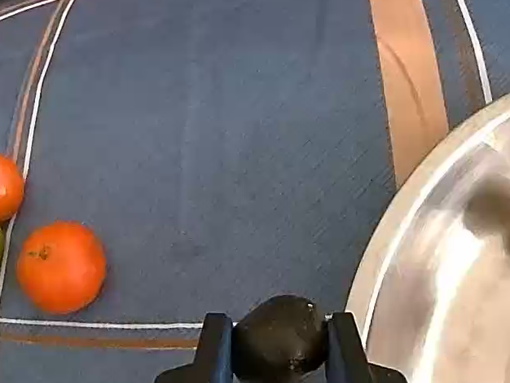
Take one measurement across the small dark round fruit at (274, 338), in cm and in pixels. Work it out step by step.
Physical size ≈ 2.0 cm
Endpoints: (252, 309), (304, 378)
Size in the image = √((304 - 252)² + (378 - 309)²) = 86 px
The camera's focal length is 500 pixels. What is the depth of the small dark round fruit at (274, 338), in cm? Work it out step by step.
Depth = focal length × physical size / size in the image = 500 × 2.0 / 86 = 11.6 cm
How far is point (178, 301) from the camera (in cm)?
19.7
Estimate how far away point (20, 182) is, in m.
0.231
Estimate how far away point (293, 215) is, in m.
0.201
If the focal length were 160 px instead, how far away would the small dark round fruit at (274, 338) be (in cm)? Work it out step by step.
Depth = focal length × physical size / size in the image = 160 × 2.0 / 86 = 3.7 cm
